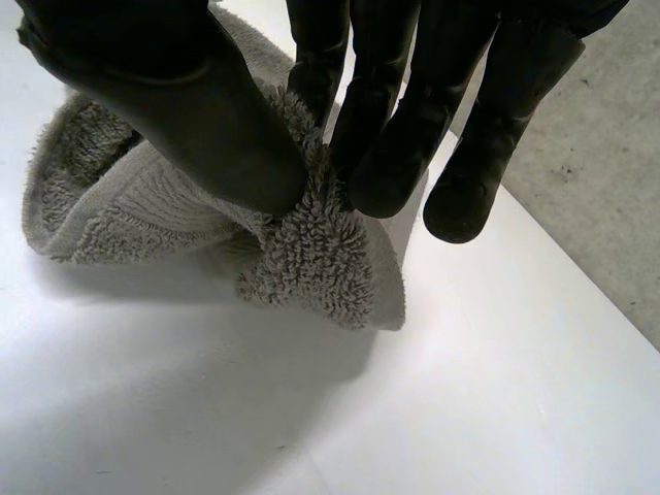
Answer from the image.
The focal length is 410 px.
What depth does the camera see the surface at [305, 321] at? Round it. 21 centimetres.
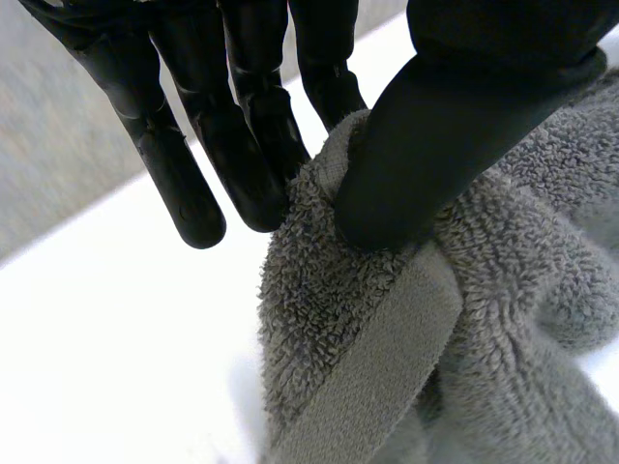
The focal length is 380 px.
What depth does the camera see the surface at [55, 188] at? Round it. 64 centimetres.
